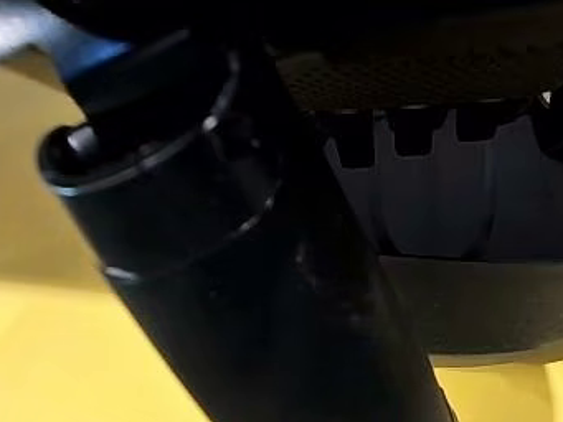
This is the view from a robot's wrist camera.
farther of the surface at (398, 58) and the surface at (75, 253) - the surface at (75, 253)
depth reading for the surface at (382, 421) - 2.8 in
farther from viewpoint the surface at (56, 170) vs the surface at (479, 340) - the surface at (479, 340)
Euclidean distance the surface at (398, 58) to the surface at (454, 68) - 0.4 in
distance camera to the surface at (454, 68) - 2.8 in
